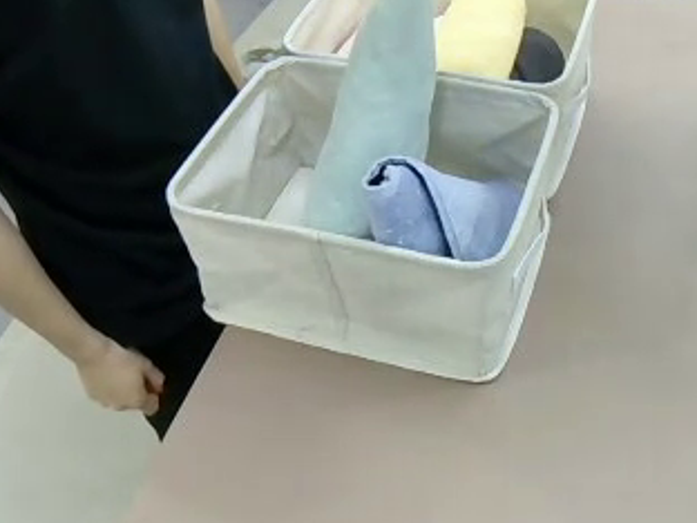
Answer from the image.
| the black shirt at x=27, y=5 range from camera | 25.9 inches. |
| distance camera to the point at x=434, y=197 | 23.1 inches. |
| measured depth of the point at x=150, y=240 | 33.8 inches. |
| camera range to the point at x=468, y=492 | 23.2 inches. |
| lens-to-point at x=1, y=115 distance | 28.1 inches. |
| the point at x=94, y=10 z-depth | 27.9 inches. |
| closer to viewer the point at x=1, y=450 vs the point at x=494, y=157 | The point at x=494, y=157. |
